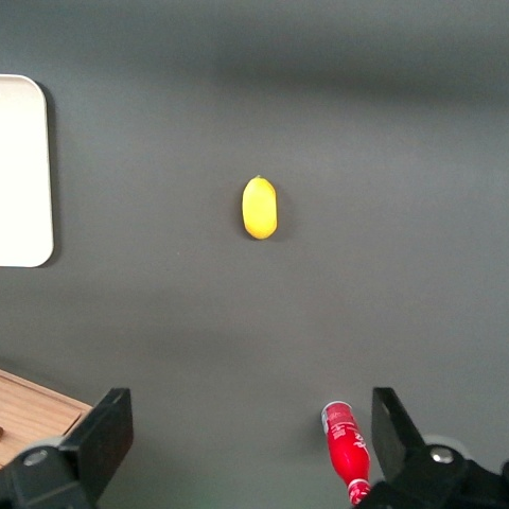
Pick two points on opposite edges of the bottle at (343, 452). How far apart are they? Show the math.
Real span ≈ 4.8 cm
Edges: (331, 457), (365, 445)
Span in pixels = √((365 - 331)² + (457 - 445)²) = 36 px
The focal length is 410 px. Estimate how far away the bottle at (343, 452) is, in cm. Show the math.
Depth = focal length × real span / span in pixels = 410 × 4.8 / 36 = 54.7 cm
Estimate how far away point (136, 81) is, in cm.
56.5
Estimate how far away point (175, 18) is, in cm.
55.5
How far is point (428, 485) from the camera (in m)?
0.084
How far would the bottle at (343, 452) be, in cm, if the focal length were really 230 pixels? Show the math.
Depth = focal length × real span / span in pixels = 230 × 4.8 / 36 = 30.7 cm
